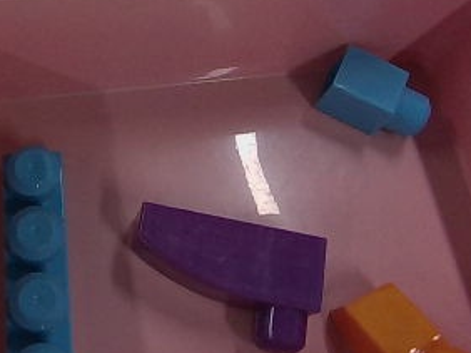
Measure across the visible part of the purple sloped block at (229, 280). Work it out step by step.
Physical size ~ 9.0 cm
Opposite edges: (147, 263), (320, 299)
Size in the image = sqrt((320 - 147)**2 + (299 - 263)**2) = 177 px
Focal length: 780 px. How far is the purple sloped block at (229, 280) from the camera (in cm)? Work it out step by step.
Distance from the camera = focal length * physical size / size in the image = 780 * 9.0 / 177 = 39.7 cm
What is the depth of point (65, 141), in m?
0.44
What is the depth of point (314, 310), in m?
0.38
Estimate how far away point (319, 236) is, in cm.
39.3
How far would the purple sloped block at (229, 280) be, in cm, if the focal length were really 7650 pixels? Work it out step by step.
Distance from the camera = focal length * physical size / size in the image = 7650 * 9.0 / 177 = 389.0 cm
